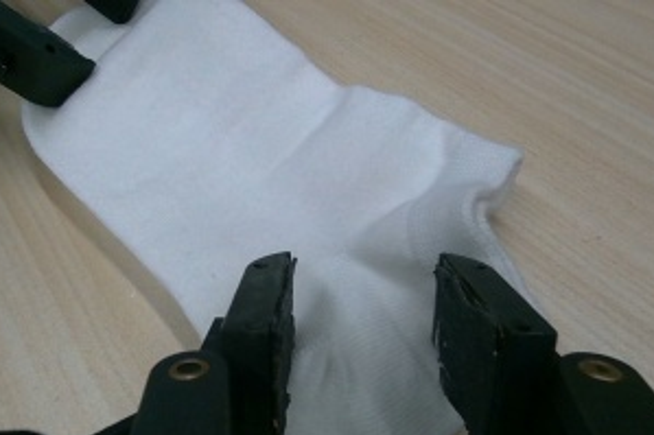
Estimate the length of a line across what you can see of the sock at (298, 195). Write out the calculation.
Real size ≈ 7.6 cm
Endpoints: (171, 292), (417, 105)
Size in the image = sqrt((417 - 171)^2 + (292 - 105)^2) = 309 px
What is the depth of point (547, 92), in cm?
15.0
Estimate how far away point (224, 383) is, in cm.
6.3
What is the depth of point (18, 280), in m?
0.13
